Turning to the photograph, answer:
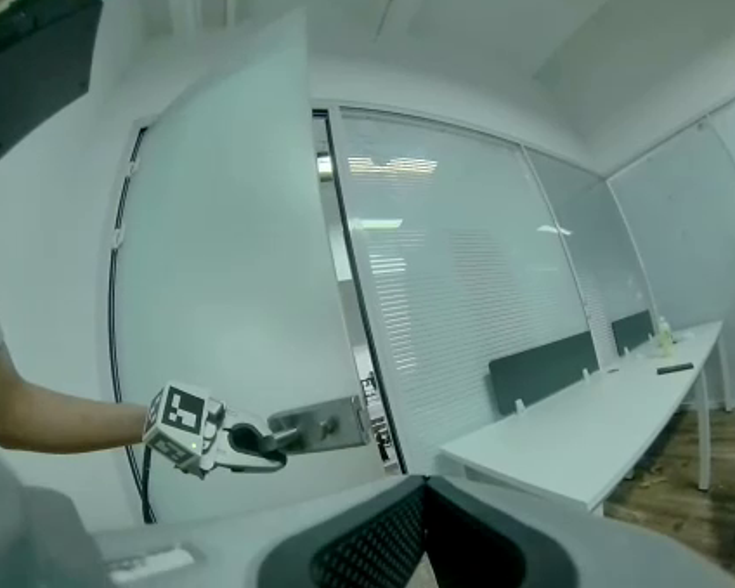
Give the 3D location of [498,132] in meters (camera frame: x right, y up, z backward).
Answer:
(0.762, 1.059, -1.422)

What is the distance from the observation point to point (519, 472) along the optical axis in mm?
427

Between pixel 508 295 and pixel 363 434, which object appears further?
pixel 508 295

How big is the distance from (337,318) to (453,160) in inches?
39.94

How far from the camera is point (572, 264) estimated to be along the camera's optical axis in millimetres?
1237

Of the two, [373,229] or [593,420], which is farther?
[373,229]

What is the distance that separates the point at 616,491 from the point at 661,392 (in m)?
0.94

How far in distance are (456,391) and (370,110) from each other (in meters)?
1.38

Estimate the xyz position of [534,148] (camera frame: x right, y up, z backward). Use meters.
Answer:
(1.092, 1.074, -1.502)

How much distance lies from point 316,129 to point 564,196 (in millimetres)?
1569

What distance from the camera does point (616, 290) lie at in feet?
4.24

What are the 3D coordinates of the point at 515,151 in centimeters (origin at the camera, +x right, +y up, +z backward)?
(90.4, 97.2, -145.6)

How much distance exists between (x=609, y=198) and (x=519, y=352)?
199.3cm

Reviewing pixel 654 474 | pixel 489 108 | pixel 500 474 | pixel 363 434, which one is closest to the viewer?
pixel 363 434

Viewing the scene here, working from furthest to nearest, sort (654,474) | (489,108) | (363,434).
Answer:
(489,108)
(654,474)
(363,434)

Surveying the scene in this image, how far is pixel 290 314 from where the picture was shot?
85.9 centimetres

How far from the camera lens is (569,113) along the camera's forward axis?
190.5cm

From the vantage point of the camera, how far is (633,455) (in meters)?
0.28

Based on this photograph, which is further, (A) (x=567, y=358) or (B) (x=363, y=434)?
(A) (x=567, y=358)

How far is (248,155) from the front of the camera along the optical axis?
3.329 feet

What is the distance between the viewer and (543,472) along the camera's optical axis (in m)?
0.39

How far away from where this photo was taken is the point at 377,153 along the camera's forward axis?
1.16 metres

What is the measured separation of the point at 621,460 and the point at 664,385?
543 mm
